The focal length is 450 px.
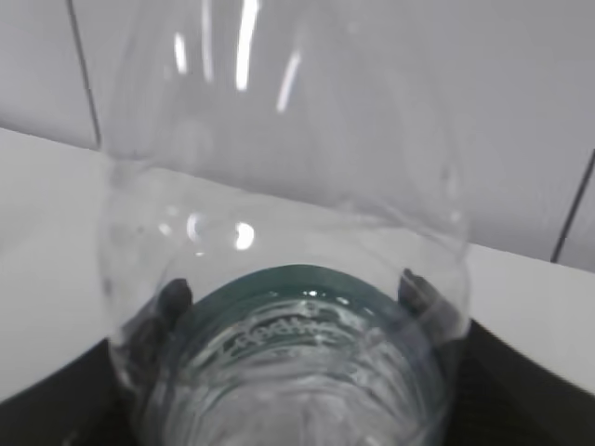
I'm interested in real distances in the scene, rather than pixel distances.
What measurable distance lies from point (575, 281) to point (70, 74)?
42.0 centimetres

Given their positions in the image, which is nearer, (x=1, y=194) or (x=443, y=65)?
(x=443, y=65)

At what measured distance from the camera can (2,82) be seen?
17.65 inches

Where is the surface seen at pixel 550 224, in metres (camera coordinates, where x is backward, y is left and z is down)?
(-0.296, -0.162, 0.012)

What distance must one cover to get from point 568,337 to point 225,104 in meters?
0.267

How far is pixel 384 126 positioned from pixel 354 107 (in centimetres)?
2.4

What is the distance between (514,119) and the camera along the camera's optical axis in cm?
27.2

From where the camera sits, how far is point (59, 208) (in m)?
0.365

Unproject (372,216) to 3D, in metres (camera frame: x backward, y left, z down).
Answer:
(-0.333, -0.053, 0.008)

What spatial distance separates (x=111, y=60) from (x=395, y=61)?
23.0 cm

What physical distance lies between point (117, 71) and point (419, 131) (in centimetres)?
24.7

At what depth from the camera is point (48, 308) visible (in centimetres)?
27.4

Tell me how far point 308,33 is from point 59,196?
24.3 cm

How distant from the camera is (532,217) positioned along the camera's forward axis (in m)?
0.300

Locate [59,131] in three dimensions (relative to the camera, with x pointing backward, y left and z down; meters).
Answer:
(-0.452, 0.235, -0.073)

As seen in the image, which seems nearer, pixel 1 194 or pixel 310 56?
pixel 310 56

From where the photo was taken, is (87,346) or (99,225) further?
(99,225)

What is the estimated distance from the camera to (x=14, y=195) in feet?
1.251

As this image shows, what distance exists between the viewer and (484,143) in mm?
289

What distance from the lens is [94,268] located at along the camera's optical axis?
0.304m

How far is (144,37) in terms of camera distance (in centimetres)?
34.7
